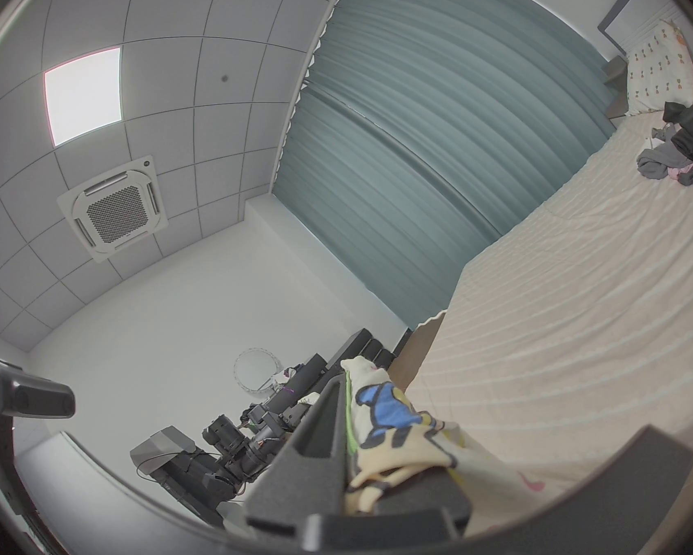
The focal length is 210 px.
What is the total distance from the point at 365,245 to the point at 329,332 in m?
1.194

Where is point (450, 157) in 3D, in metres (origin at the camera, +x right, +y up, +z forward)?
(0.840, 0.963, 1.443)

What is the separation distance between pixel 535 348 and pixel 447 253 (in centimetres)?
157.4

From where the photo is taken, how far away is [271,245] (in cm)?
288.0

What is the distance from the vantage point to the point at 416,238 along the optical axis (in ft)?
6.650

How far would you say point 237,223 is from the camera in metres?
2.971

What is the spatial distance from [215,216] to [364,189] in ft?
6.653

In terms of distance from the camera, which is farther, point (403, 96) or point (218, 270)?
point (218, 270)

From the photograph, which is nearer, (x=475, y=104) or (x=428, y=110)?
(x=475, y=104)

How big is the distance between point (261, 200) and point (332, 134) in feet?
4.943

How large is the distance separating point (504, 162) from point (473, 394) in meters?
1.597

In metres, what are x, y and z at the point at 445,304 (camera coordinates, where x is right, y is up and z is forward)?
(1.094, -0.307, 2.195)

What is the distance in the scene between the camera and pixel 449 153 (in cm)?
142.8

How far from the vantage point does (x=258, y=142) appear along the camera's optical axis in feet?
6.955

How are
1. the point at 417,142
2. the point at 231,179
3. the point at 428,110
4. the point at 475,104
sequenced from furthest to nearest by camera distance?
1. the point at 231,179
2. the point at 417,142
3. the point at 428,110
4. the point at 475,104

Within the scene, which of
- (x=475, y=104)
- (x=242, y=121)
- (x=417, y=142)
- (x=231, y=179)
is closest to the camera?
(x=475, y=104)

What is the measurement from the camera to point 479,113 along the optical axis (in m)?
1.124

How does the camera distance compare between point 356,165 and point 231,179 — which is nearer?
point 356,165

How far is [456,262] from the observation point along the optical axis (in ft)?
6.175

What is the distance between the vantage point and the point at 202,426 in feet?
5.373

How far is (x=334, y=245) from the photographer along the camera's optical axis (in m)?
2.794

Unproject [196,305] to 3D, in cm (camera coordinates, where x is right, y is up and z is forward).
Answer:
(-179.3, -35.5, 220.0)

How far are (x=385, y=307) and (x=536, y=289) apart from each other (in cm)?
220.2
